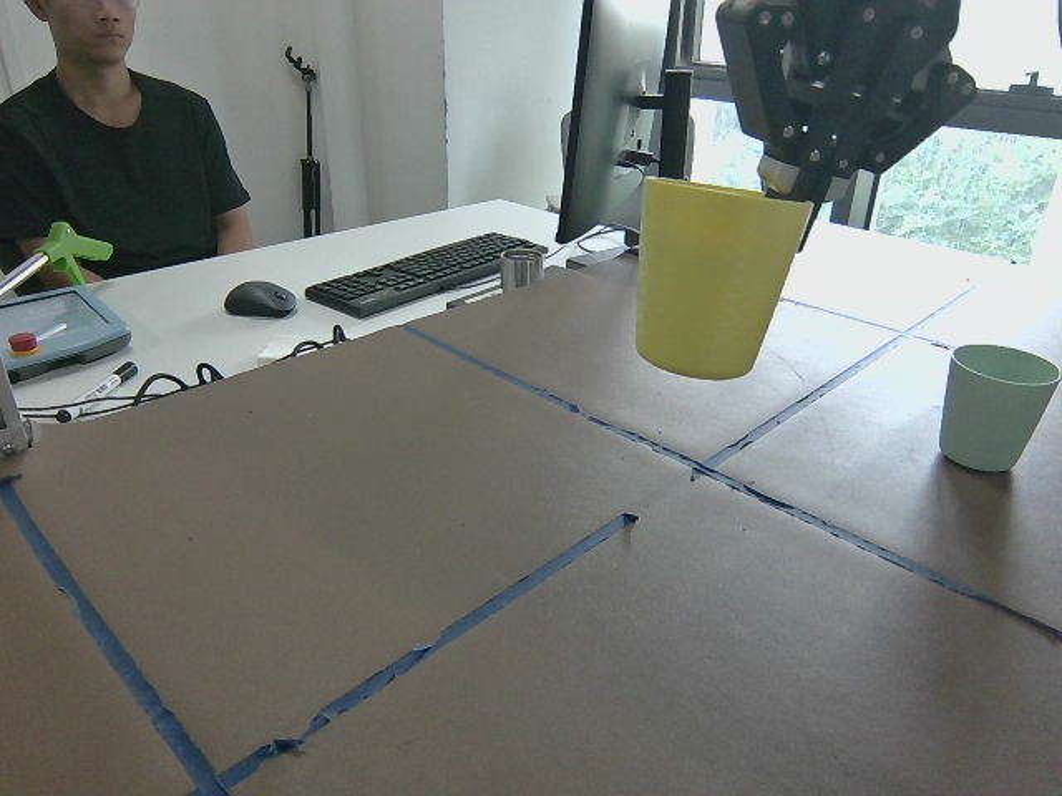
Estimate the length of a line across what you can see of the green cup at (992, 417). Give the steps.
Physical size ~ 10.0 cm
Opposite edges: (980, 469), (1010, 348)
Size in pixels = sqrt((1010 - 980)**2 + (469 - 348)**2) = 125 px
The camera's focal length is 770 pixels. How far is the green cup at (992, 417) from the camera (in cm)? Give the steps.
Depth = focal length * physical size / size in pixels = 770 * 10.0 / 125 = 61.6 cm
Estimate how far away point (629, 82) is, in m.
1.09
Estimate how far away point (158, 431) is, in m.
0.64
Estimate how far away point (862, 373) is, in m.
0.76
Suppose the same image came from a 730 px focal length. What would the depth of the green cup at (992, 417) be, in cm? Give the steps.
Depth = focal length * physical size / size in pixels = 730 * 10.0 / 125 = 58.4 cm
